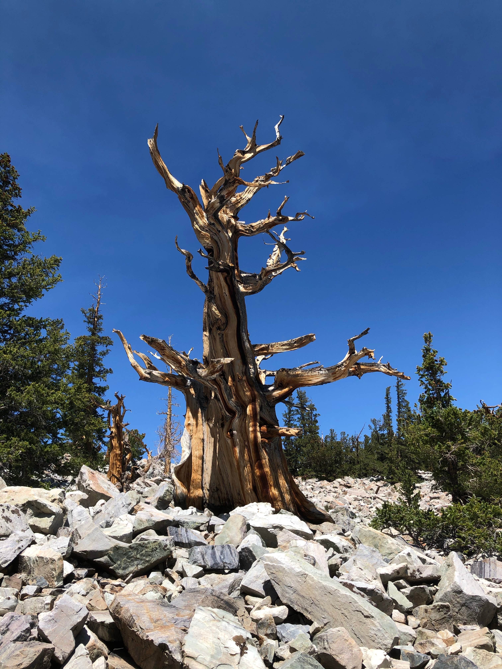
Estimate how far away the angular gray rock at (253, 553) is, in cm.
410.9
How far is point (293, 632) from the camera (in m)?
2.980
